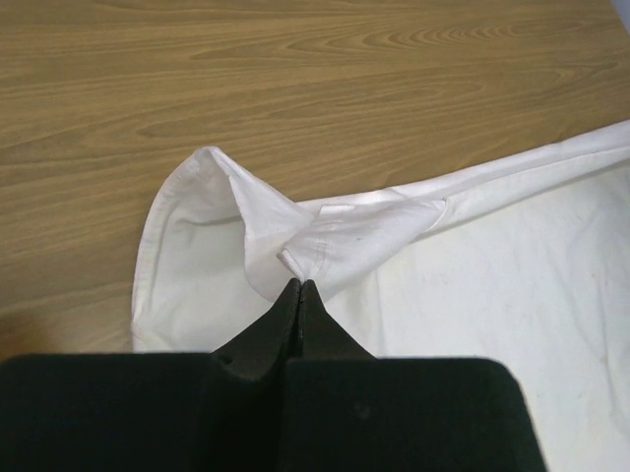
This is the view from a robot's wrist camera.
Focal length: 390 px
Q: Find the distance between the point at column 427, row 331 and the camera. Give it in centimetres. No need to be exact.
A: 34 cm
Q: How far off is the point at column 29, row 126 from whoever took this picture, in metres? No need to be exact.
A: 0.29 m
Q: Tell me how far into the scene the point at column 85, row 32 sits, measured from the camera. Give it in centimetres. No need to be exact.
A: 33 cm
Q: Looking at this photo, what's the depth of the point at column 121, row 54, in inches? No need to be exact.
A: 13 in
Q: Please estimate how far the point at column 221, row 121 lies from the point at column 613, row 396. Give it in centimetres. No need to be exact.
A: 47 cm
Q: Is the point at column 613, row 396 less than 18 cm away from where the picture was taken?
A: no
